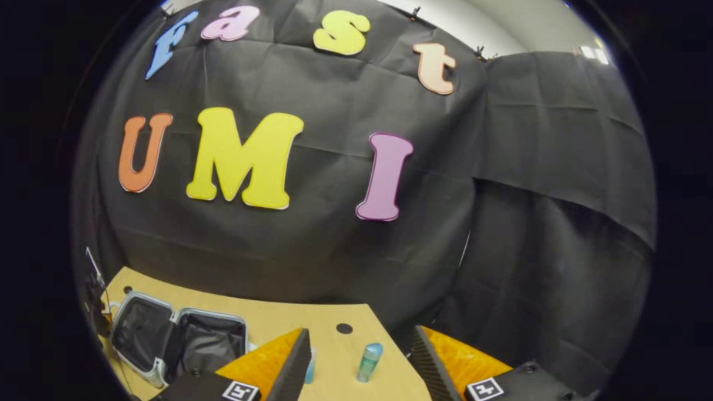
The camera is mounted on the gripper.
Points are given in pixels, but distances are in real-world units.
Any idea how far pixel [219, 233] is from pixel [362, 332]? -> roughly 0.578 meters
pixel [450, 107] or pixel [219, 233] nearer to camera -> pixel [219, 233]
Estimate the camera's range to pixel [292, 265]. -> roughly 0.788 meters
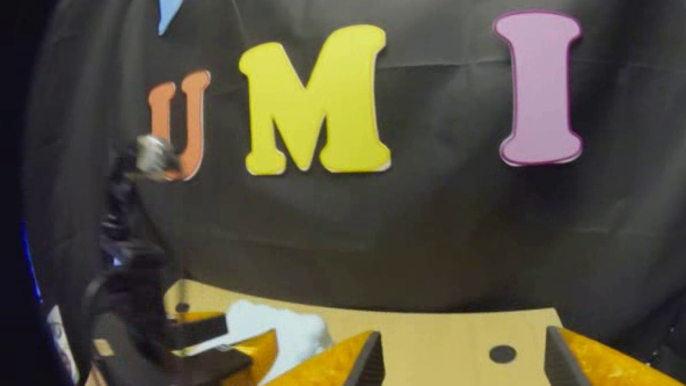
Any idea how far pixel [620, 322] is from pixel [182, 102]? -> roughly 1.253 meters
pixel [201, 68] or pixel [620, 322] nearer to camera -> pixel [620, 322]
Estimate the camera's range to pixel [182, 102]. -> roughly 0.921 meters
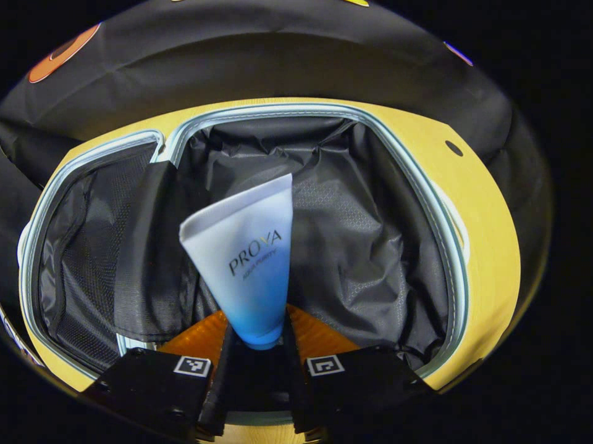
Any idea how far pixel [245, 123] is from pixel [270, 121]? -> roughly 0.028 meters
Estimate the camera's range to pixel [385, 168]. -> roughly 0.181 meters
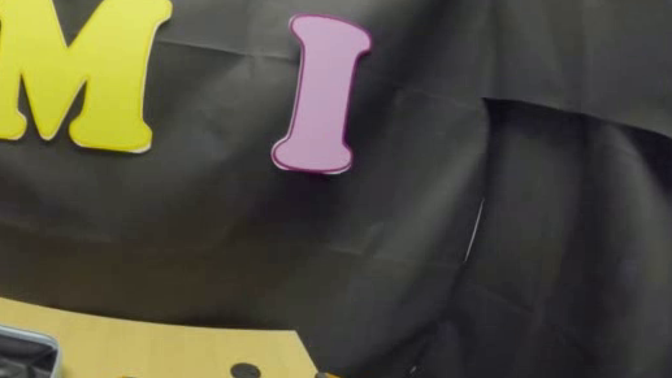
Any idea how far pixel [537, 147] is from pixel [451, 172]? -> roughly 0.212 meters
Estimate the camera's range to pixel [90, 324]. -> roughly 0.673 meters
